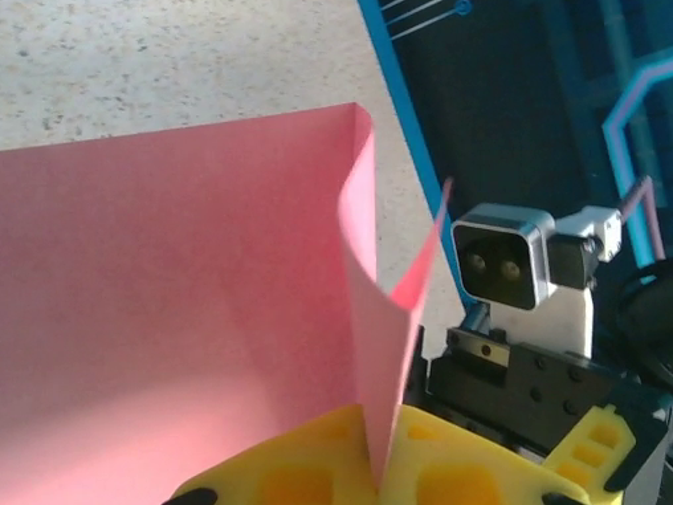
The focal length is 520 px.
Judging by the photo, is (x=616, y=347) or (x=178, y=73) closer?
(x=616, y=347)

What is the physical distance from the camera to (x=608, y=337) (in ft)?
0.868

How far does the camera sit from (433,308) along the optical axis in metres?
0.580

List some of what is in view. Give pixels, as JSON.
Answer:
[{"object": "paper", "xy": [146, 312]}]

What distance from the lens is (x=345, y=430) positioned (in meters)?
0.080

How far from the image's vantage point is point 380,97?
56.6 centimetres

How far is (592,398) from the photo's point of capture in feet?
0.674

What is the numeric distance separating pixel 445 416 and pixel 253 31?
1.064 ft

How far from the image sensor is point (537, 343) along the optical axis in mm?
242

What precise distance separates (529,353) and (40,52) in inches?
11.23

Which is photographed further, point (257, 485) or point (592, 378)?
point (592, 378)

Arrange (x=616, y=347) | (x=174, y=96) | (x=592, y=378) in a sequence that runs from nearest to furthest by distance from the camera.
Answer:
(x=592, y=378)
(x=616, y=347)
(x=174, y=96)

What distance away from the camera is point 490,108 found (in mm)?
606

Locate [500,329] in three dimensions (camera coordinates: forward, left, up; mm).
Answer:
(256, -83, -39)

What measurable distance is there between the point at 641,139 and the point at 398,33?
310 millimetres

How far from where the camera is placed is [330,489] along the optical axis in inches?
2.68

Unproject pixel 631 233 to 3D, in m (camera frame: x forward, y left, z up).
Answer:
(0.565, -0.337, 0.021)

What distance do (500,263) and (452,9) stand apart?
46.4 centimetres
